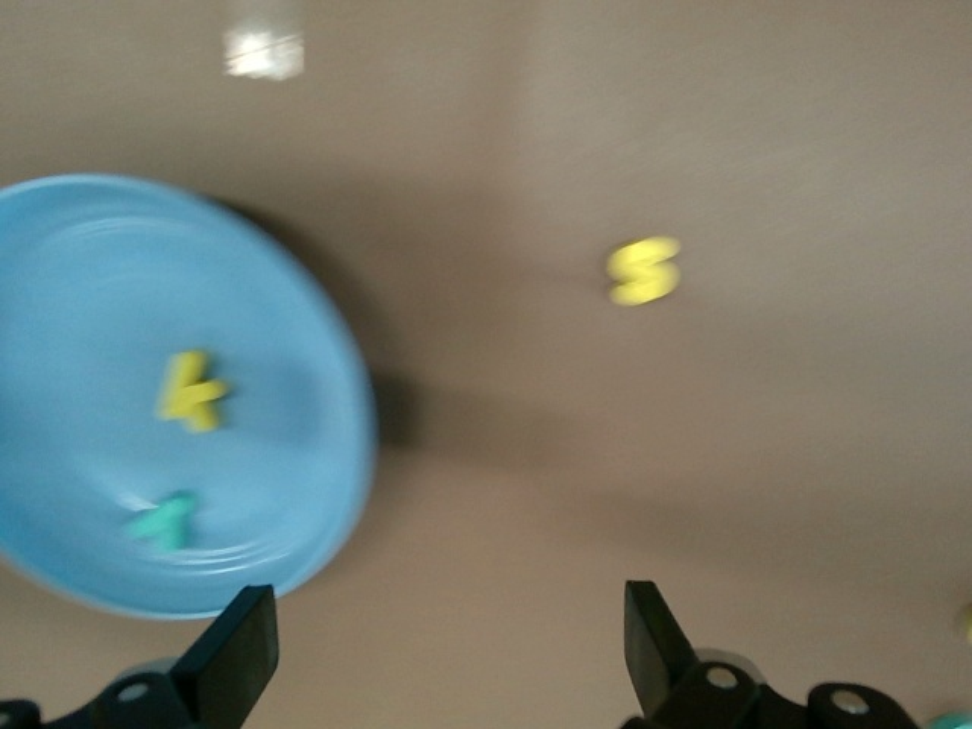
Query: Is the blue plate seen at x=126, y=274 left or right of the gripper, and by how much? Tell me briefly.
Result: Roughly 14.3 cm to the left for the blue plate.
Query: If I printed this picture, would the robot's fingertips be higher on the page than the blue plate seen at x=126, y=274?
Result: No.
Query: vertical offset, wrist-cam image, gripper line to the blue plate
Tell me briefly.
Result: A correction of 9.6 cm up.
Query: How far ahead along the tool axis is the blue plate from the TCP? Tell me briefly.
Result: Approximately 9.0 cm.
